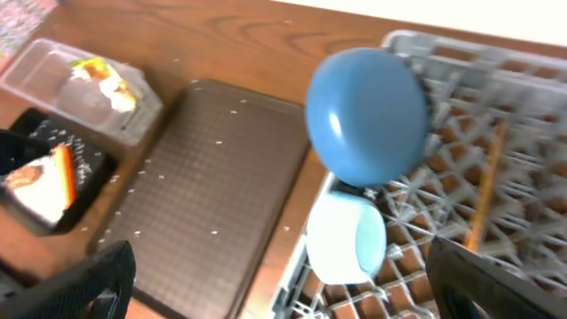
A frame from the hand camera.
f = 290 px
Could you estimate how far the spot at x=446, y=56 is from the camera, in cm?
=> I'd estimate 45.9 cm.
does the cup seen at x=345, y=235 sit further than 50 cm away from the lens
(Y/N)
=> N
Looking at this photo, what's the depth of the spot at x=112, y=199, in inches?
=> I'd say 21.2 in.
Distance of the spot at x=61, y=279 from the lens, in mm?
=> I'd say 67 mm.
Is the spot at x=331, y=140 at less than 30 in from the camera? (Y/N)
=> Y
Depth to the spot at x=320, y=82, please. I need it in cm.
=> It's 36.2 cm away.
